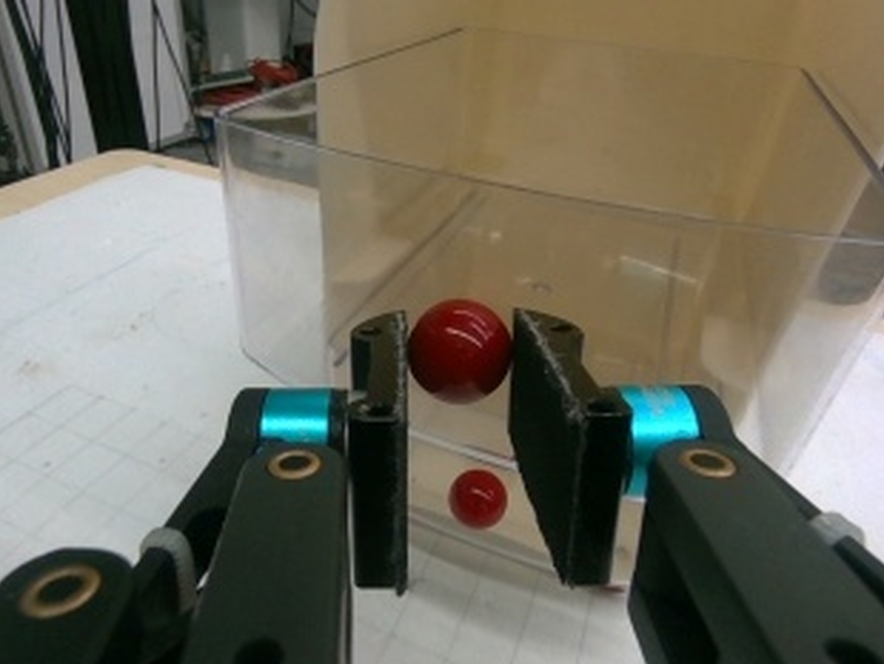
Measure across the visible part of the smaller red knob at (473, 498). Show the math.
True size ~ 1.7 cm
Opposite edges: (449, 498), (506, 498)
Size in the image = 506 - 449 = 57 px
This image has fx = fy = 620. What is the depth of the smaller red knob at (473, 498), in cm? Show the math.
Distance = focal length * true size / size in the image = 620 * 1.7 / 57 = 18.5 cm
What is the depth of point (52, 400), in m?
0.293
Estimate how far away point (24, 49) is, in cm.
104.7
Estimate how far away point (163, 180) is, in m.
0.547
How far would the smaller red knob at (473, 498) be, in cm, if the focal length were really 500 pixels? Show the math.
Distance = focal length * true size / size in the image = 500 * 1.7 / 57 = 14.9 cm
